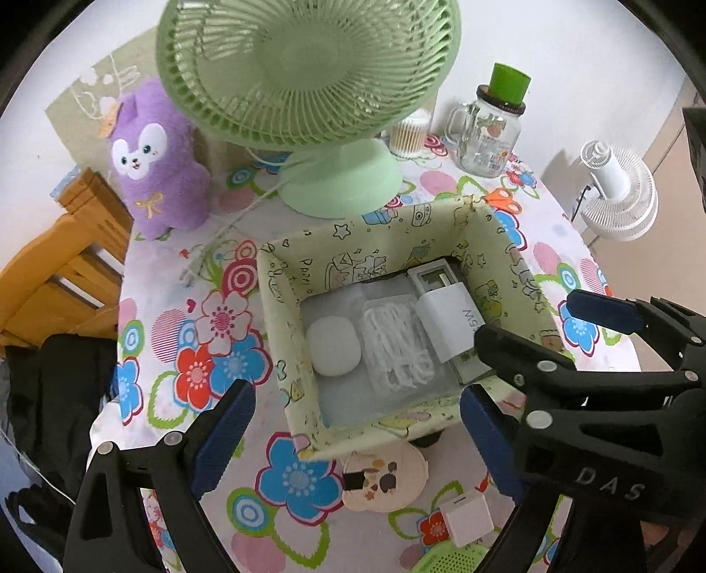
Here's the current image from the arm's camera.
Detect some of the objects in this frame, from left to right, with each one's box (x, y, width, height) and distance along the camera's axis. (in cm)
- beige bear coaster: [342, 440, 86, 73], 20.1 cm
- white cable in bag: [361, 302, 74, 90], 22.7 cm
- white power adapter: [416, 282, 68, 81], 20.5 cm
- white charger box: [439, 491, 55, 56], 16.9 cm
- glass mason jar mug: [445, 85, 81, 93], 28.4 cm
- orange scissors: [483, 187, 39, 29], 33.9 cm

